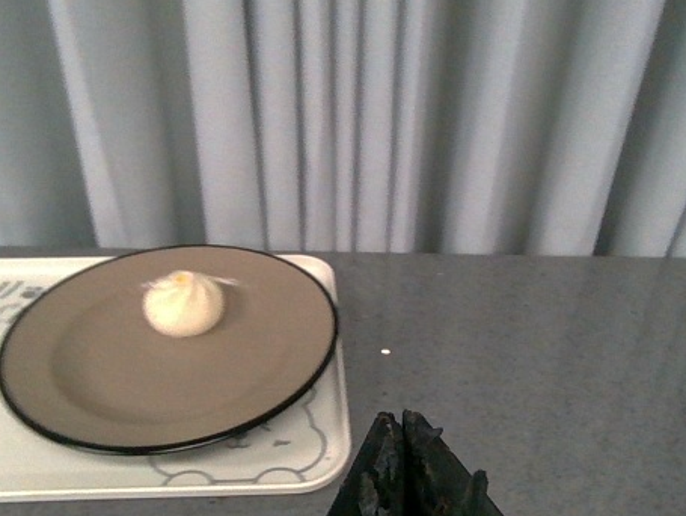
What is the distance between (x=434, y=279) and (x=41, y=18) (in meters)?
0.42

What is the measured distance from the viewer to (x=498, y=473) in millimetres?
365

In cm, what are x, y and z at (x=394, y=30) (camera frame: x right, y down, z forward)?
(4.1, -18.4, 49.8)

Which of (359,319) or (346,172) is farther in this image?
(346,172)

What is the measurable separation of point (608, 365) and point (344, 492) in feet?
1.46

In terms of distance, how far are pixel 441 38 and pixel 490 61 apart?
1.84 inches

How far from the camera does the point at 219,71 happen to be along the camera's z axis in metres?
0.51

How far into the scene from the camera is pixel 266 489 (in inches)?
13.40

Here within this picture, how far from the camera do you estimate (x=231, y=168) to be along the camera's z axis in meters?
0.56

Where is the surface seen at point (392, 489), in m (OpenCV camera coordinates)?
(0.006, 0.030, 0.077)

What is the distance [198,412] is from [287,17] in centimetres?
31.6

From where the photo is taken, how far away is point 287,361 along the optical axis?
40.4 cm

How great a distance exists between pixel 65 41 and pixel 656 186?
55.2cm

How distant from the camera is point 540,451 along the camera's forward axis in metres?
0.38

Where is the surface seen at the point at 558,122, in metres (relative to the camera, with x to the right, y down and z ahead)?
(0.203, -0.127, 0.574)

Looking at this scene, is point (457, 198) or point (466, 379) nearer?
point (466, 379)

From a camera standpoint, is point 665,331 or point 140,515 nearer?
point 140,515

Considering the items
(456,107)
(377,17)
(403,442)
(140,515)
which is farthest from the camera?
(456,107)

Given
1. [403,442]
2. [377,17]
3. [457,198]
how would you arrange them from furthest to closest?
[457,198]
[377,17]
[403,442]

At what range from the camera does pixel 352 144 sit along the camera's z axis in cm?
55.2

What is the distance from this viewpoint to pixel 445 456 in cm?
8.4

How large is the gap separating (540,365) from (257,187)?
0.30 m

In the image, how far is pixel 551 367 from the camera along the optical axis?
0.46 meters
